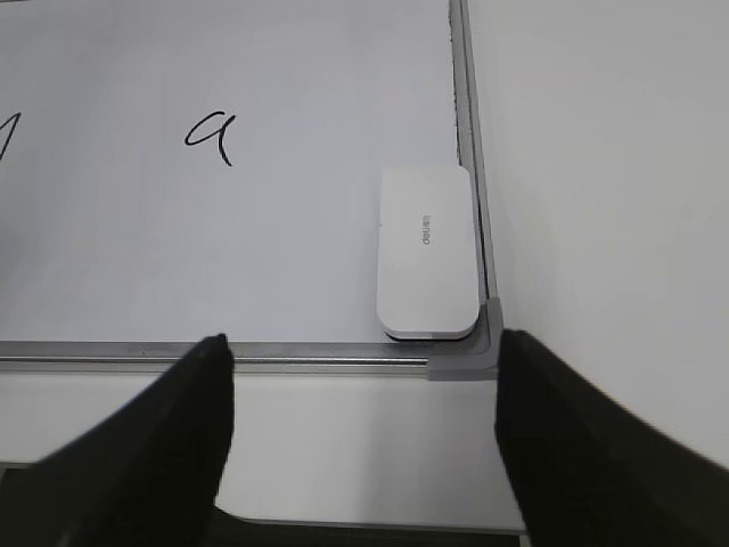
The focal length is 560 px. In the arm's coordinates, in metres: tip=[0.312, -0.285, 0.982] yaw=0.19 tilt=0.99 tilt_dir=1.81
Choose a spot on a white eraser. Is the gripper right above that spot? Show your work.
White eraser: pixel (426, 264)
Spot straight below the gripper: (382, 510)
Gap right in the image ≈ 0.031 m
Gap up in the image ≈ 0.131 m
Image right, in the arm's axes = (cos(yaw), sin(yaw)) = (cos(0.19), sin(0.19)) = (0.982, 0.189)
Image up, in the arm's axes = (-sin(yaw), cos(yaw)) = (-0.189, 0.982)
Move = gap right × image right + gap up × image up = 0.031 × (0.982, 0.189) + 0.131 × (-0.189, 0.982) = (0.006, 0.135) m
Target = tip + move = (0.312, -0.285) + (0.006, 0.135) = (0.318, -0.150) m
Length of the move = √(0.006² + 0.135²) = 0.135 m
Lined up (within 0.02 m)? 0.135 ≥ 0.02, so no
